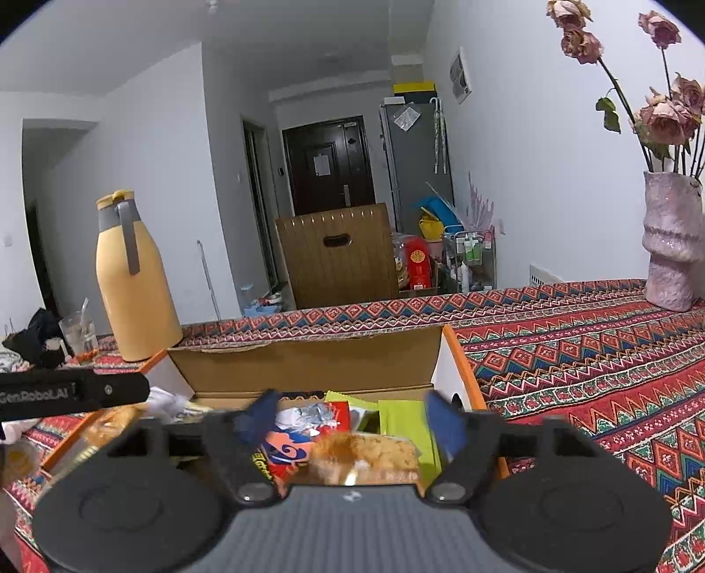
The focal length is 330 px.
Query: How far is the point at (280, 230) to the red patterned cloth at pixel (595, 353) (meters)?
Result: Approximately 0.993 m.
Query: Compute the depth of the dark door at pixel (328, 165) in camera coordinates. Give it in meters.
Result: 4.386 m from the camera.
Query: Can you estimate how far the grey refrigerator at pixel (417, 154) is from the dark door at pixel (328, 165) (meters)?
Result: Estimated: 2.101 m.
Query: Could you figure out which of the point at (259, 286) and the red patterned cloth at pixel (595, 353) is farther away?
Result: Probably the point at (259, 286).
